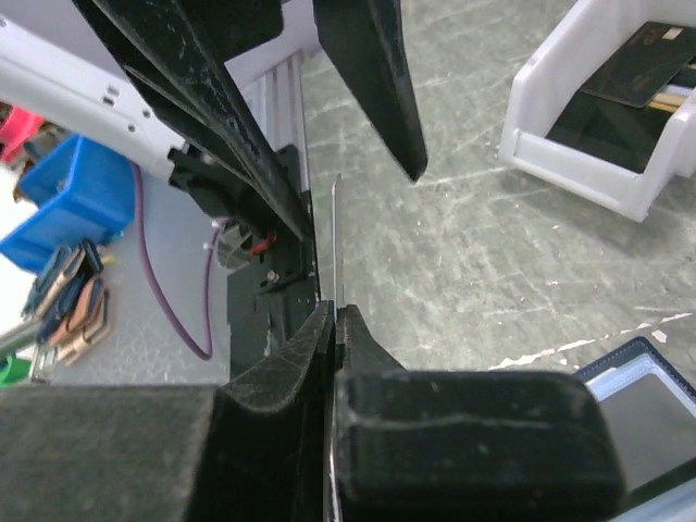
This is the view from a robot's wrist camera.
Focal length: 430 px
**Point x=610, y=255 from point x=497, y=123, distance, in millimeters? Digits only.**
168

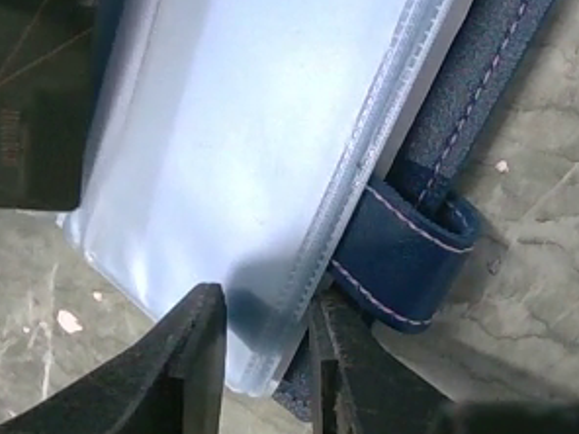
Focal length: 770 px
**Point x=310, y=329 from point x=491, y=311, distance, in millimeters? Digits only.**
33

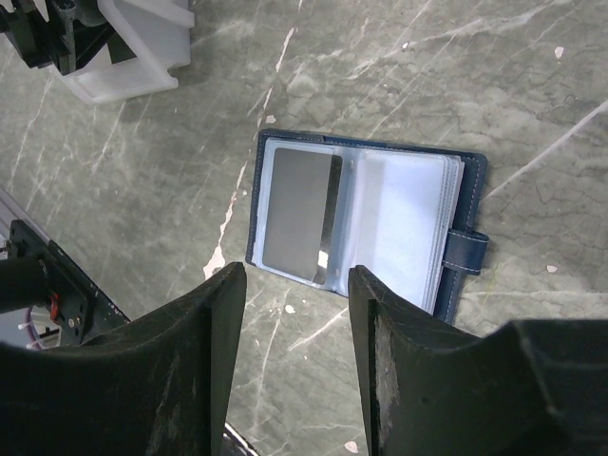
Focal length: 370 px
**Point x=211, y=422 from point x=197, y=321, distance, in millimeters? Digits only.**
31

